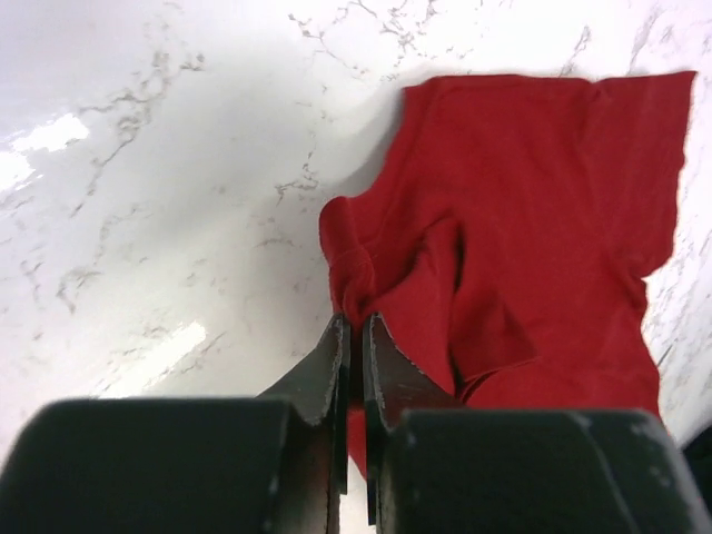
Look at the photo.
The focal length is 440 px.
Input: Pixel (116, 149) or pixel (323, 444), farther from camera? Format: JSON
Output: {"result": "pixel (116, 149)"}
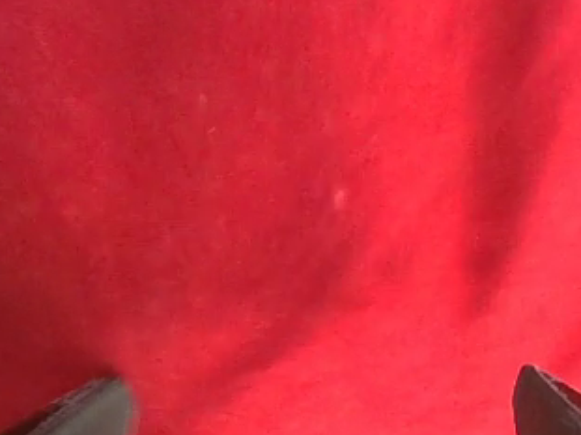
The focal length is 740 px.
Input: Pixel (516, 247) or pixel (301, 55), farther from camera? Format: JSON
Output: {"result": "pixel (516, 247)"}
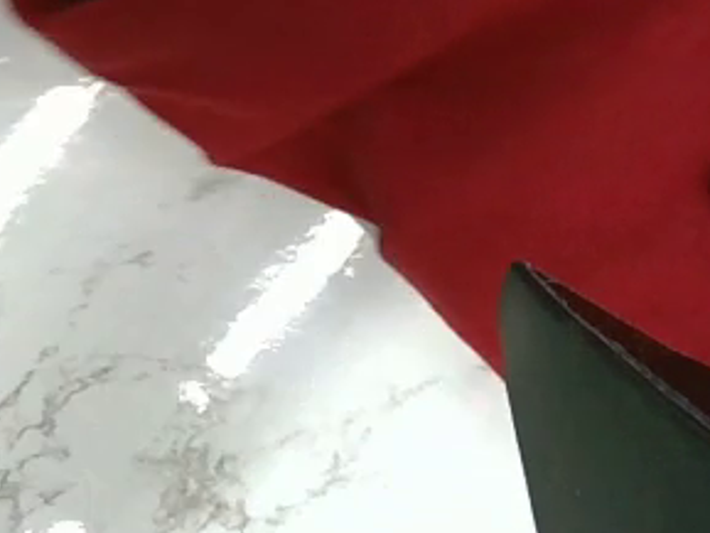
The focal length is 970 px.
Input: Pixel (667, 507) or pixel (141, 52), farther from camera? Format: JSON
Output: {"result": "pixel (141, 52)"}
